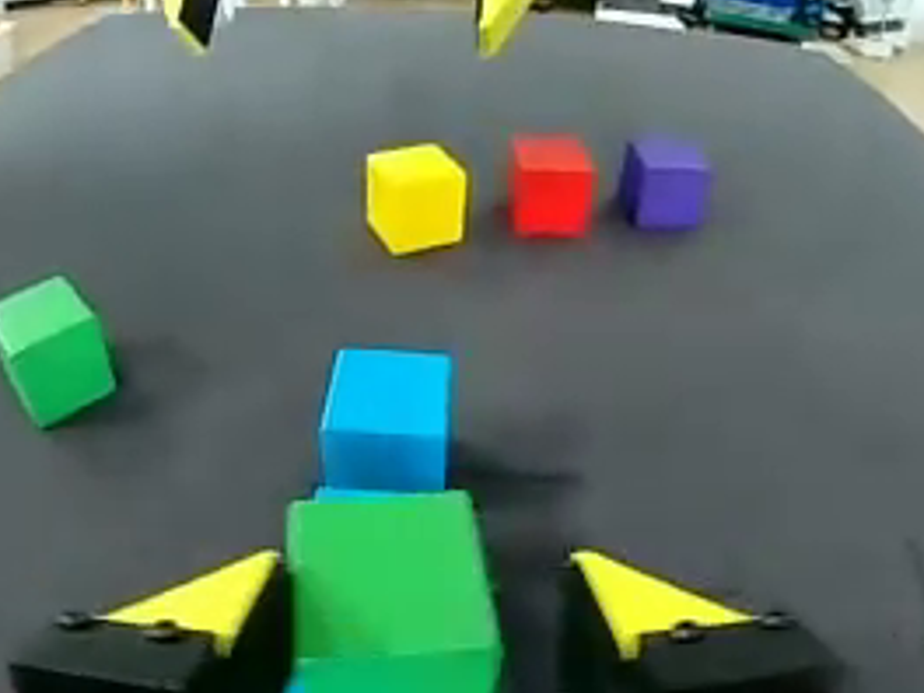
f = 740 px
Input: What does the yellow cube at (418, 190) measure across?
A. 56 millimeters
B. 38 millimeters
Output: B. 38 millimeters
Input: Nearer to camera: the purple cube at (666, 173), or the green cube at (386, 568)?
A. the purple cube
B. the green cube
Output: B. the green cube
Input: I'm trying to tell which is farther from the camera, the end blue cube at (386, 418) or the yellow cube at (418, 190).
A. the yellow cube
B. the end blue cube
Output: A. the yellow cube
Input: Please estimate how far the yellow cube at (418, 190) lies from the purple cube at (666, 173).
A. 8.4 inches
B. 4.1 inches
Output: B. 4.1 inches
